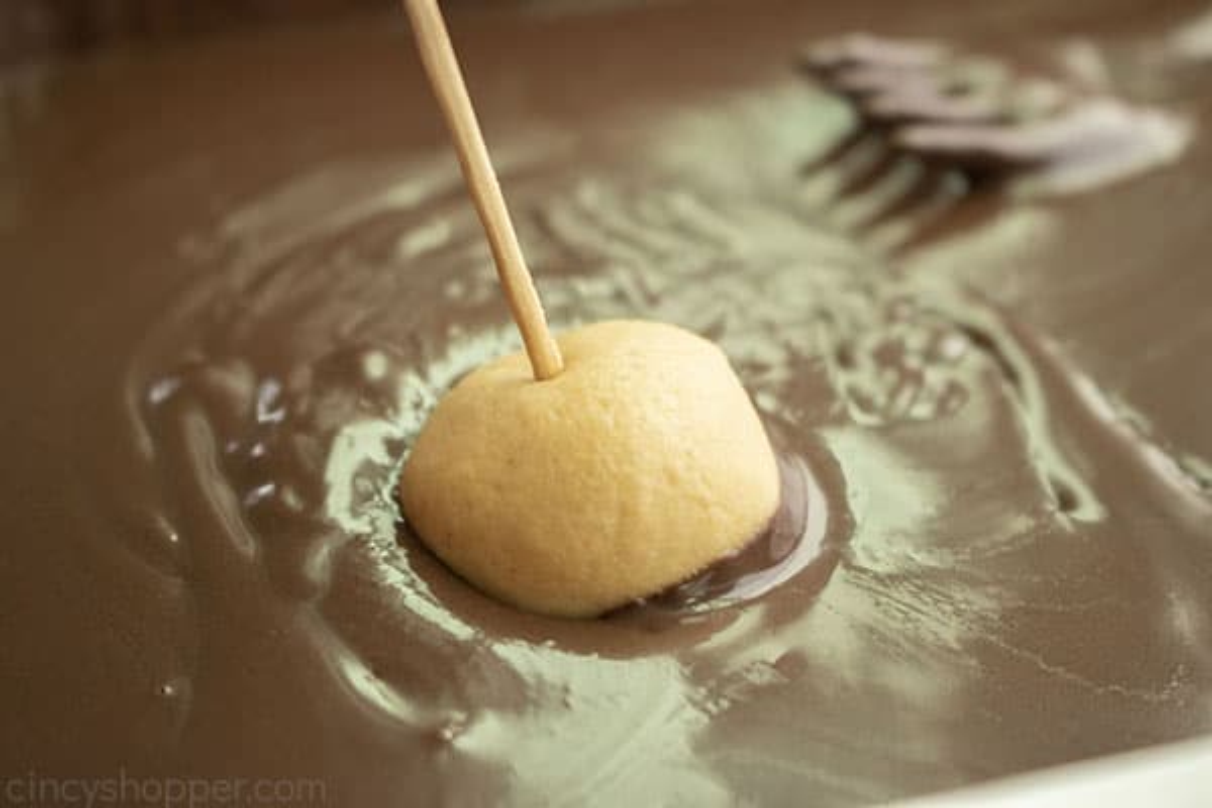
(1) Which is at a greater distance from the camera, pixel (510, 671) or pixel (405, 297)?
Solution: Pixel (405, 297) is more distant.
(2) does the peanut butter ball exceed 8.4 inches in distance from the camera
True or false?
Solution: False.
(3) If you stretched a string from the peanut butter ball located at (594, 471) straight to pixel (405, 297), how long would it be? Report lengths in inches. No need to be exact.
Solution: Best guess: 2 inches.
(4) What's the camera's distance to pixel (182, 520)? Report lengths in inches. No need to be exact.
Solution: 7 inches, roughly.
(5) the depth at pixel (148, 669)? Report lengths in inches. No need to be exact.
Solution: Approximately 6 inches.
